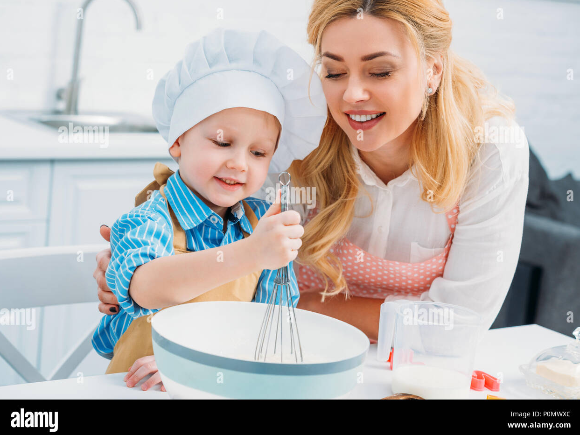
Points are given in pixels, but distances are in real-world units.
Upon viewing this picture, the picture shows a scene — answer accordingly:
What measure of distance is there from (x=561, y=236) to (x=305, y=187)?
47.3 inches

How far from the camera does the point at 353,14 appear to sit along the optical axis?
922 mm

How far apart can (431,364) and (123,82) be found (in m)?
1.99

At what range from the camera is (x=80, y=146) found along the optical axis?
1612 mm

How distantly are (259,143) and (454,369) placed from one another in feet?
1.26

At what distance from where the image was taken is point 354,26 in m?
0.91

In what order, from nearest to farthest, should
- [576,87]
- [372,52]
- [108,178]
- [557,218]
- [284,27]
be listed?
1. [372,52]
2. [108,178]
3. [557,218]
4. [284,27]
5. [576,87]

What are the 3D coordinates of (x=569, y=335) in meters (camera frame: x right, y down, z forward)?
(0.94, 0.40, 1.99)

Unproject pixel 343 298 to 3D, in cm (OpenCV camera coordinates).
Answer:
(10, 15, 108)

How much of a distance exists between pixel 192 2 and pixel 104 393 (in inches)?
81.7

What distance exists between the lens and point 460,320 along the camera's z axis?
679 mm

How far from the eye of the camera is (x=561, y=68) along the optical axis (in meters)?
3.23

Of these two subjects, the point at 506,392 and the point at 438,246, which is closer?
the point at 506,392

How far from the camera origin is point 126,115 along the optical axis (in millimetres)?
2382

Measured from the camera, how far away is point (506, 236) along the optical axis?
1.00m

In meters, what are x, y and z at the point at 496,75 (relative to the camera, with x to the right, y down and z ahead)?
(1.07, -0.74, 3.08)

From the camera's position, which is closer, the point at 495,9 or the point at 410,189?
the point at 410,189

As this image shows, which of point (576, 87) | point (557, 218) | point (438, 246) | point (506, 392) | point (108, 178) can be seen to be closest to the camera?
point (506, 392)

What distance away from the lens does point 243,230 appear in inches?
35.4

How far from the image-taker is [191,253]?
2.24 feet

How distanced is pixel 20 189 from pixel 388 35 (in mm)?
1115

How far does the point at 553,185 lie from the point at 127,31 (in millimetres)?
1745

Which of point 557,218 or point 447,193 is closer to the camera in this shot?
point 447,193
